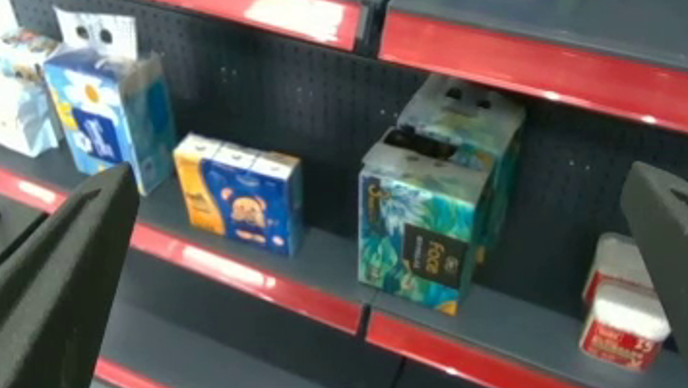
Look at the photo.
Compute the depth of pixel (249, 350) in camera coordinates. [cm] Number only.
116.3

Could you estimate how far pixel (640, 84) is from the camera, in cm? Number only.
46.6

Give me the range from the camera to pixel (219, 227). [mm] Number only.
863

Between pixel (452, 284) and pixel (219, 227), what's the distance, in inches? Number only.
12.8

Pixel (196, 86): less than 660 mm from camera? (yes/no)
no

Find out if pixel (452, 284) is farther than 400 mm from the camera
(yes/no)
yes

